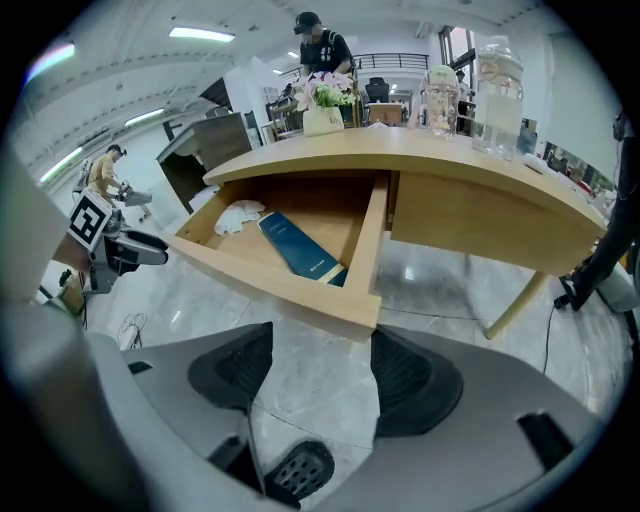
Between the point at [355, 358] and the point at [348, 172], the more distant from the lens is the point at [355, 358].
The range offset of the point at [445, 280] beyond the point at [308, 175] is 12.9 cm.
The straight-line distance between the point at [445, 280] and the point at [417, 150] is 54.9 cm.
A straight line from the point at [355, 358] to the point at [308, 175] would be 49.5 cm long.
Relative to the camera, the point at [419, 262] sits at a depth of 54.8 cm.
The camera is separated from the point at [417, 150] by 12.4 cm.
The distance from the point at [240, 233] to the point at [419, 262] is 62.9 cm.
